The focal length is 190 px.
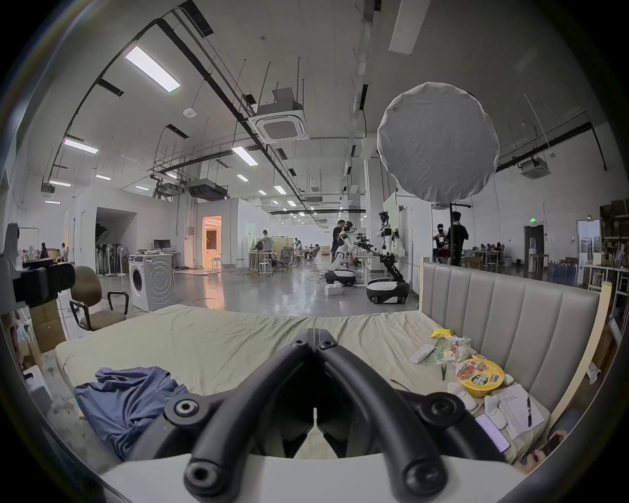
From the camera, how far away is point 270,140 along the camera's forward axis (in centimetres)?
349.2

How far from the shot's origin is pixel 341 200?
8061mm

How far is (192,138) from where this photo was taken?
522.1 centimetres

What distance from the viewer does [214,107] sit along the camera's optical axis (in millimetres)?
3971

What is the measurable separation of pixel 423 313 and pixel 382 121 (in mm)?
1313

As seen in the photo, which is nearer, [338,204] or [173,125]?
[173,125]

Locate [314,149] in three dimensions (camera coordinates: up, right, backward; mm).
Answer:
(4304, -20, -7111)

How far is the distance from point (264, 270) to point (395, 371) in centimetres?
574.0

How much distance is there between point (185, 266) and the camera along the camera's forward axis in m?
6.46

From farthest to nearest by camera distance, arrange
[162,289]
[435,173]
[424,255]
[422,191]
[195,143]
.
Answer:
1. [195,143]
2. [424,255]
3. [162,289]
4. [422,191]
5. [435,173]

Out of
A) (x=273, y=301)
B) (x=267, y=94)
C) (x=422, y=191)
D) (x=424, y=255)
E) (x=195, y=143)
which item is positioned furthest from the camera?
(x=195, y=143)

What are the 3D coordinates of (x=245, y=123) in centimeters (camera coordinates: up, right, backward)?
(280.5, -151.7, -326.5)

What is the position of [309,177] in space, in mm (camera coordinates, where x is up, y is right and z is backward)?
(3628, -247, -8611)

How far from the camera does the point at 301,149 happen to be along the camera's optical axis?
23.302 ft

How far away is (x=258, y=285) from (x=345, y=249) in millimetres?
2406

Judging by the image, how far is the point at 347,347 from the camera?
0.78 meters

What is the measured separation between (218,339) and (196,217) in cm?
821.4

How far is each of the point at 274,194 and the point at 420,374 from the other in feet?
28.22

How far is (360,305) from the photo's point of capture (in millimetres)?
2884

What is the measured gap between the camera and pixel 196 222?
7132mm

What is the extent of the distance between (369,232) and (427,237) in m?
3.39

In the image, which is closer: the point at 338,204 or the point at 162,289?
the point at 162,289

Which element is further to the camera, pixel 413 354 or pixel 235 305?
pixel 235 305
